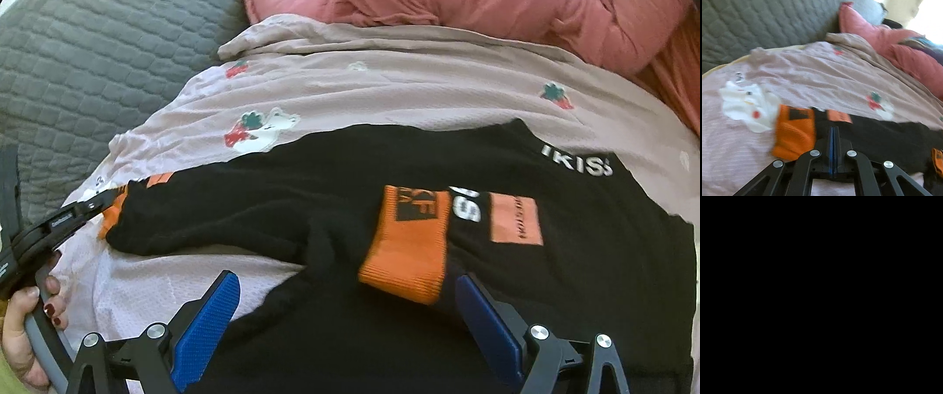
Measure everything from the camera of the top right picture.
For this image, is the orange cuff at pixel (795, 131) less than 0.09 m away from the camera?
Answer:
No.
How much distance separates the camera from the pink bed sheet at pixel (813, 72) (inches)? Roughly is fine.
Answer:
Looks like 11 in.
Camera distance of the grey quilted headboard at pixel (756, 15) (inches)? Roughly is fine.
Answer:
Around 10 in.
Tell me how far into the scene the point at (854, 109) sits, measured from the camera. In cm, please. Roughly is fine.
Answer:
That's 24 cm.
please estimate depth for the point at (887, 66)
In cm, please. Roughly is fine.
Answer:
About 47 cm from the camera.
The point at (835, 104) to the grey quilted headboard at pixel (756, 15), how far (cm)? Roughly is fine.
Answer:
I'd say 35 cm.
